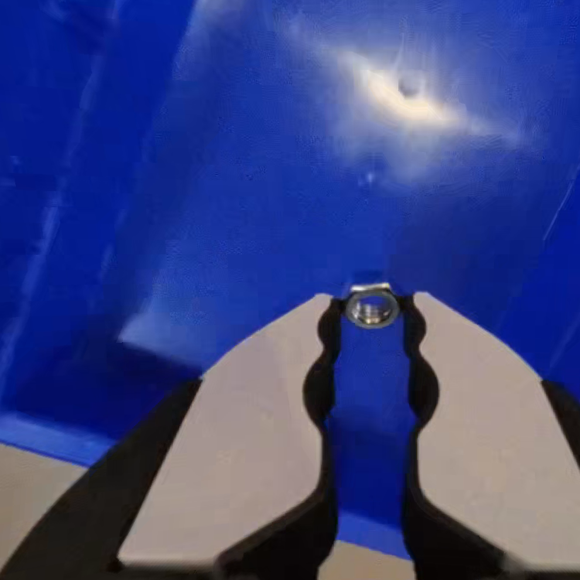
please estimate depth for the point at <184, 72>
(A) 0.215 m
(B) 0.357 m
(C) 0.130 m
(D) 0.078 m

A

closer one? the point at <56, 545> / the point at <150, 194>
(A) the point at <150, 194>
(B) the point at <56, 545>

B

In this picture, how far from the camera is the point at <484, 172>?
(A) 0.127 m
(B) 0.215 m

B

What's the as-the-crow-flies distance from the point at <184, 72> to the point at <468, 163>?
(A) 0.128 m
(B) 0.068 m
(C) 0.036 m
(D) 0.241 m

A

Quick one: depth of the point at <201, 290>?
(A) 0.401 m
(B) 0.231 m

B

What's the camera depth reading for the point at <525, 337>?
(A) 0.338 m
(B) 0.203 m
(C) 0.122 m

B

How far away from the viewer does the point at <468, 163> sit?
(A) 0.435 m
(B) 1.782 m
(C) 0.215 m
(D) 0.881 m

C

